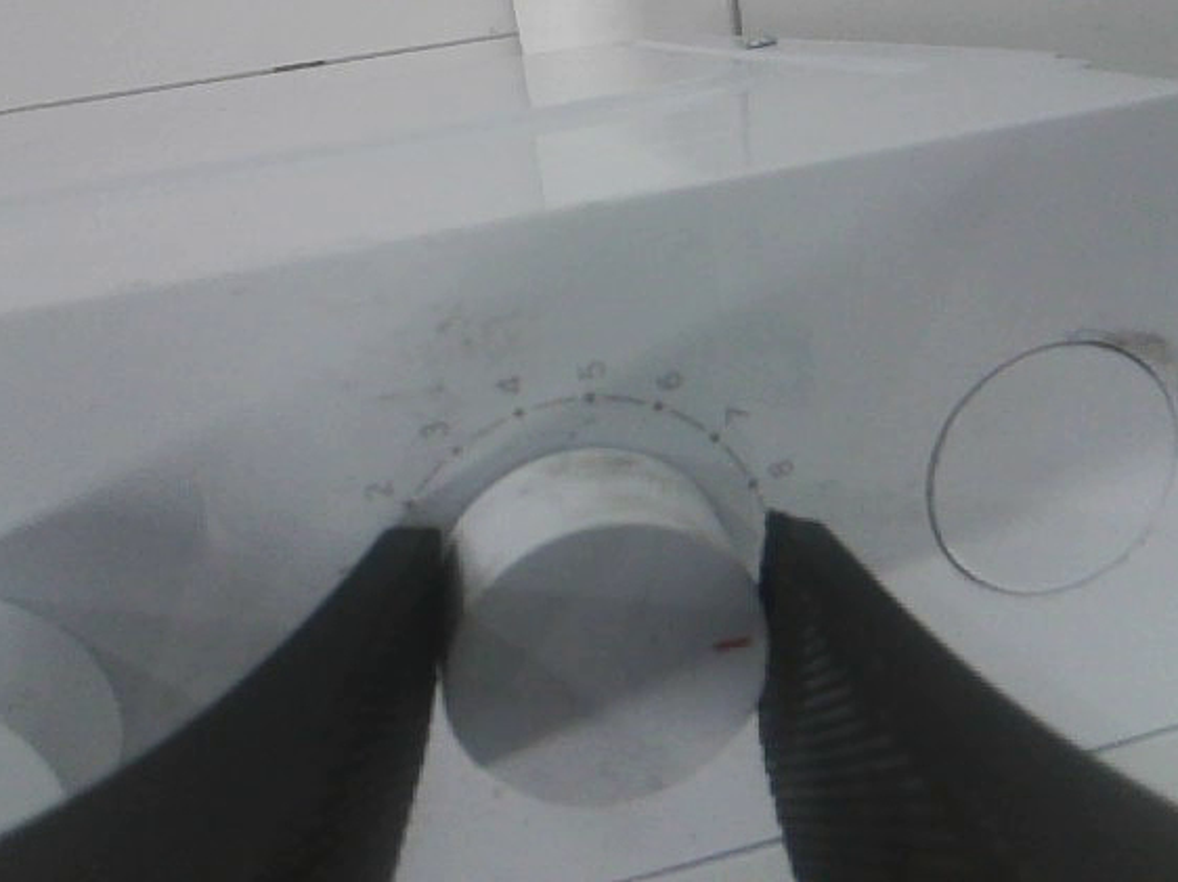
- In this image, is the round button narrower than 20 mm?
- No
- camera to the round button distance pls
Use mm.
- Around 138 mm
